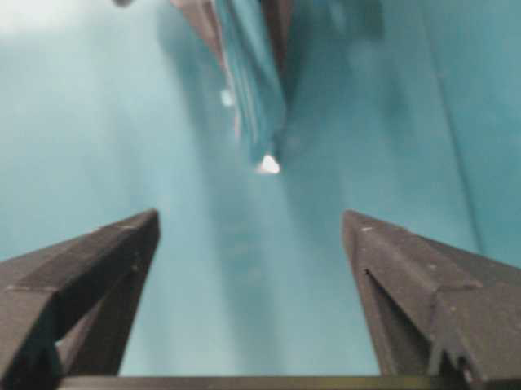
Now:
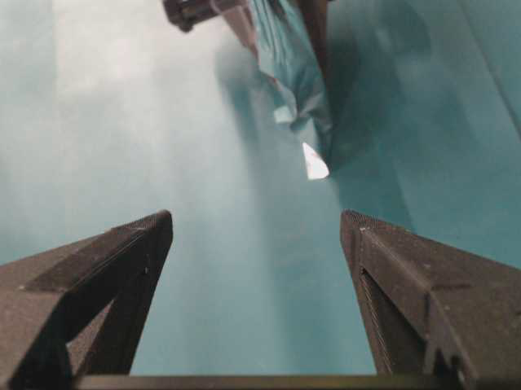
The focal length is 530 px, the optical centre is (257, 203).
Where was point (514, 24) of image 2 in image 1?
[467, 16]
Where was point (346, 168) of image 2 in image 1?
[293, 165]
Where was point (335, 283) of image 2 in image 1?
[281, 276]
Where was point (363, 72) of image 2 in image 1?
[315, 55]
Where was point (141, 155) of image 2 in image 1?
[79, 132]
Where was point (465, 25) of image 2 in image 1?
[420, 11]
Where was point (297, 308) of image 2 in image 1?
[245, 298]
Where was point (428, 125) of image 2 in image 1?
[375, 122]
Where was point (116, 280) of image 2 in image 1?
on the gripper
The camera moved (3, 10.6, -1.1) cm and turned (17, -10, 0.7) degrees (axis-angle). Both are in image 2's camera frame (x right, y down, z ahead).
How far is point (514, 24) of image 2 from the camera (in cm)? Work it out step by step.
Same point in image 1: (467, 16)
Lens distortion: small
With the camera's turn undone = (467, 16) rotated by (-17, 10, -0.7) degrees = (565, 169)
Shift in y = 169 − 24 = 145 px
Pixels from centre = 169 − 203 = -34 px
Depth = (focal length × move down − pixels from centre × move ahead) ÷ shift = (530 × 10.6 − (-34) × (-1.1)) ÷ 145 = (5618 − 37.4) ÷ 145 = 5580.6 ÷ 145 = 38.5 cm
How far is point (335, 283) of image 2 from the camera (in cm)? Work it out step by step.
Same point in image 1: (281, 276)
Lens distortion: small
With the camera's turn undone = (281, 276) rotated by (-17, 10, -0.7) degrees = (385, 452)
Shift in y = 452 − 283 = 169 px
Pixels from centre = 452 − 203 = 249 px
Depth = (focal length × move down − pixels from centre × move ahead) ÷ shift = (530 × 10.6 − 249 × (-1.1)) ÷ 169 = (5618 − (-273.9)) ÷ 169 = 5891.9 ÷ 169 = 34.9 cm
